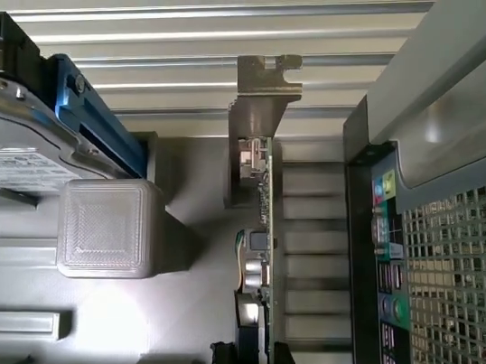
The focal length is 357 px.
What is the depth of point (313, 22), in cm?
25.8
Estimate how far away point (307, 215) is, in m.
0.240
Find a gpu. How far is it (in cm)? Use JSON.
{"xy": [258, 244], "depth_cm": 14.4}
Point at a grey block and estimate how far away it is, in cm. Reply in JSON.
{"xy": [110, 226], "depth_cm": 9.8}
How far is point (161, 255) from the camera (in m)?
0.105
